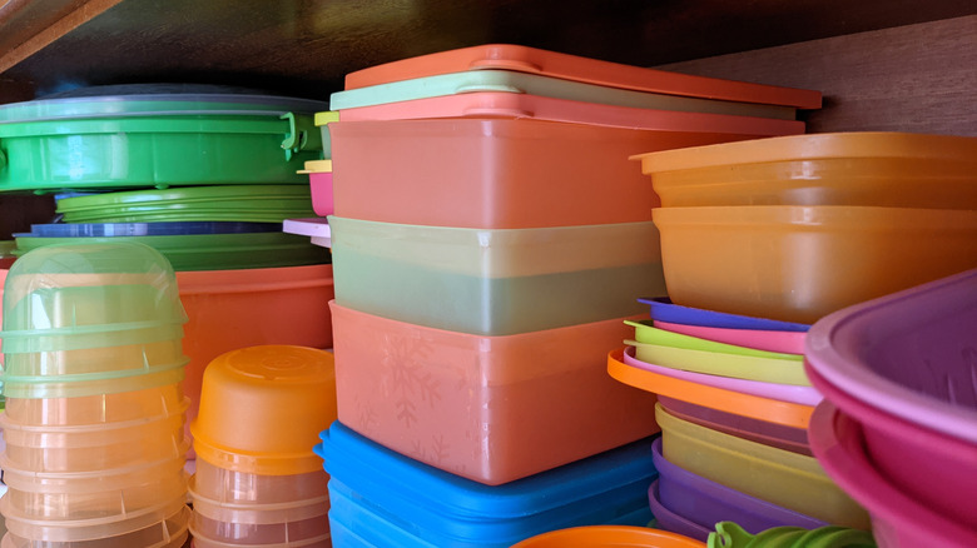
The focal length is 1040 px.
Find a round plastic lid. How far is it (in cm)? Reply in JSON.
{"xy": [147, 229], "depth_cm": 74.7}
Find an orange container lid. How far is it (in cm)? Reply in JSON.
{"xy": [583, 74], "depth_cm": 48.1}
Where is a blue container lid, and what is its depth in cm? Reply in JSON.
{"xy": [485, 502], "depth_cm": 47.8}
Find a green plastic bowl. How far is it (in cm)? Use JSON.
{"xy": [211, 250], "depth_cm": 75.2}
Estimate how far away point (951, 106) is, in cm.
56.4
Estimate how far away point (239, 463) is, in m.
0.61
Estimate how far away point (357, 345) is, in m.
0.56
